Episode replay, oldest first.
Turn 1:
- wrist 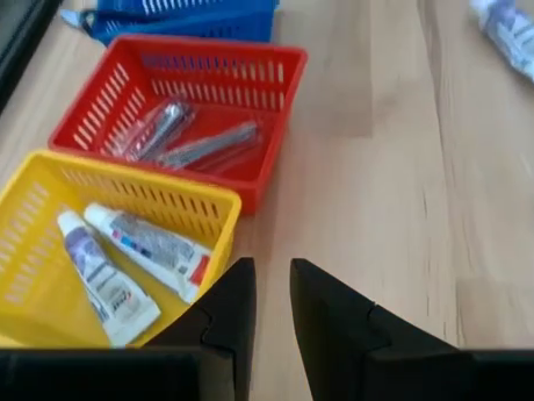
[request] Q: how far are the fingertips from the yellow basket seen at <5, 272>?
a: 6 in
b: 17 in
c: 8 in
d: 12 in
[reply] c
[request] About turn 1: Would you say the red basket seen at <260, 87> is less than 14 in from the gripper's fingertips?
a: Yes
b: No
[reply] a
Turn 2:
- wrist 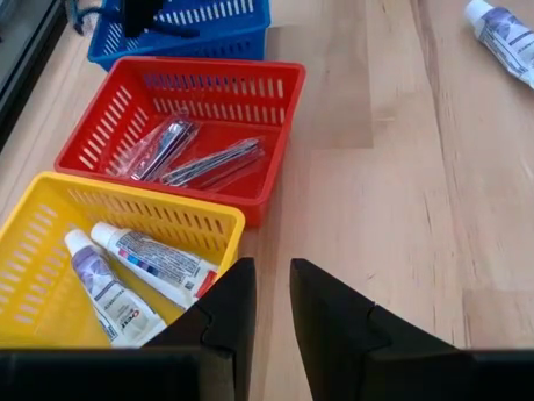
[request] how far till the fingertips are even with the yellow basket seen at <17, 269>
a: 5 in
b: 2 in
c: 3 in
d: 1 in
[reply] a
